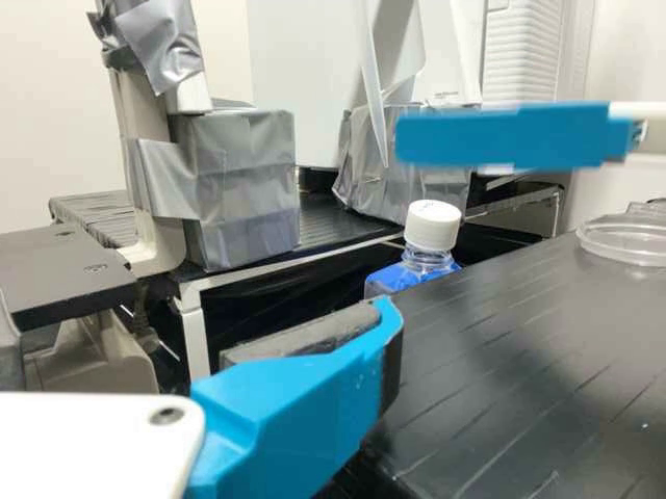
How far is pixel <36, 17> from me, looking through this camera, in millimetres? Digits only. 757
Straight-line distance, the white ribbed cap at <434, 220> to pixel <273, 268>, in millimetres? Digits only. 130
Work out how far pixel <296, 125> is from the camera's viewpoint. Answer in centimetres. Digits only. 61.6
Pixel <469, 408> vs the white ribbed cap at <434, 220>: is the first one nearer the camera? yes
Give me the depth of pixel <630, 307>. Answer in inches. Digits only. 10.1
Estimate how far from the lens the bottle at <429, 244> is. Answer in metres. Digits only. 0.336
